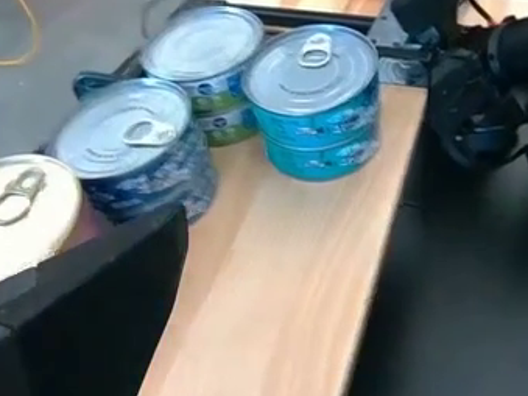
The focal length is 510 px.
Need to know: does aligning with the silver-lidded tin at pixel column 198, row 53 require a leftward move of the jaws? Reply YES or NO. YES
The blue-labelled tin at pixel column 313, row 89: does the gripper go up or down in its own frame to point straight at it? down
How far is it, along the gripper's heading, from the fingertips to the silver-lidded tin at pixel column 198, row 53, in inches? approx. 9.7 inches
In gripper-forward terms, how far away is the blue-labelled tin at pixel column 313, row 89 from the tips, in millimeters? approx. 202 millimeters
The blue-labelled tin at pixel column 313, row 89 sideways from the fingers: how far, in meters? 0.022 meters to the left
